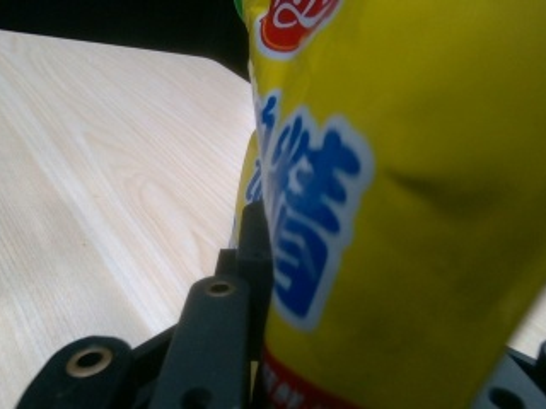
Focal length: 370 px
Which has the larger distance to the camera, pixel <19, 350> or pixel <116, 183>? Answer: Pixel <116, 183> lies farther out.
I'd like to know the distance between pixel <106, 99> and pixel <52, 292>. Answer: Just about 281mm.
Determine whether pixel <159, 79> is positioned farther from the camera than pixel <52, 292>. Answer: yes
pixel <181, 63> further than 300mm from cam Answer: yes
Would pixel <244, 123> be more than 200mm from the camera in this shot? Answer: yes
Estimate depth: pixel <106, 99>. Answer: About 411mm from the camera.
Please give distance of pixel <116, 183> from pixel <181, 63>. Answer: They're about 390mm apart.
